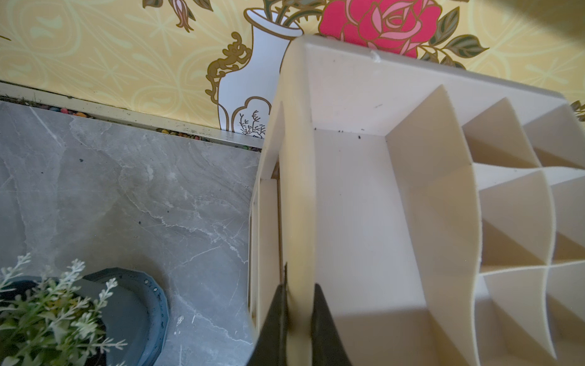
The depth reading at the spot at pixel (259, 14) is 21.6 centimetres.
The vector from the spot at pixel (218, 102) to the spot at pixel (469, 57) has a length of 34.2 centimetres.
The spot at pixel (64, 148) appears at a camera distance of 30.9 centimetres.
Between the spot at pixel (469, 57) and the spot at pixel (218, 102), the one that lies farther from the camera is the spot at pixel (218, 102).
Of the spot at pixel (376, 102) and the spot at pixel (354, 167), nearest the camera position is the spot at pixel (376, 102).
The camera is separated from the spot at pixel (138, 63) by 28.0 centimetres.
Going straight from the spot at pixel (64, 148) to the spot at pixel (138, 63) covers 16.6 centimetres.
